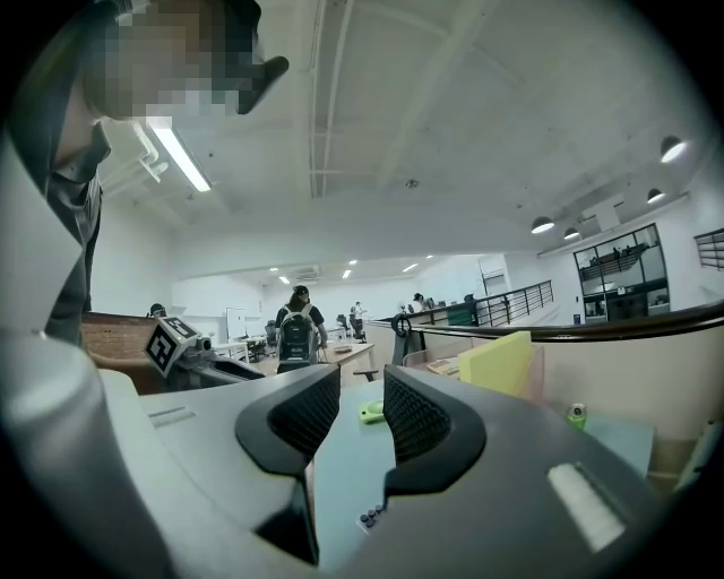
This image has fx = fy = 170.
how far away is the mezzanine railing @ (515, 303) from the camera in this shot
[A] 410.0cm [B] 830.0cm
[A]
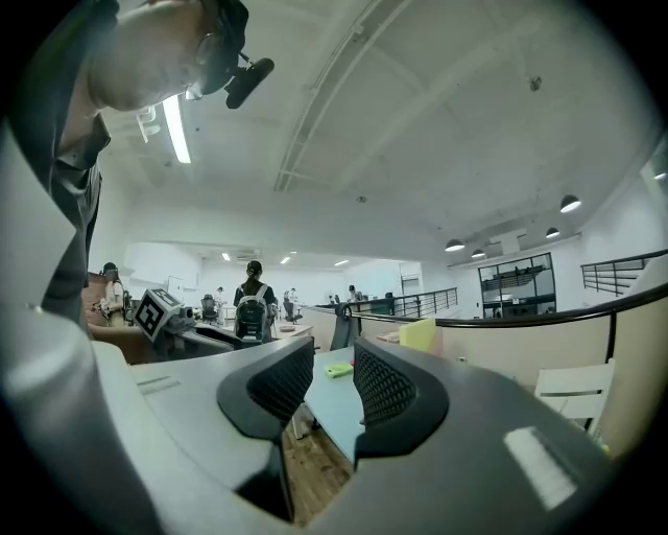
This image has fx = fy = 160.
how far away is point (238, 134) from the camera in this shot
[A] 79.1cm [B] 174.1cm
[B]
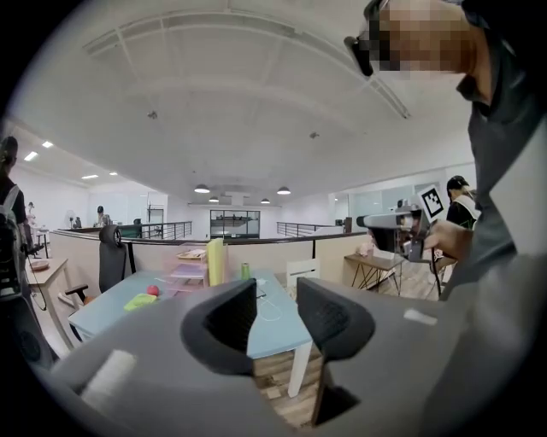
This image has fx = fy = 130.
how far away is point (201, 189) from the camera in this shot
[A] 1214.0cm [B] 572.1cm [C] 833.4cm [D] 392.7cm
[D]
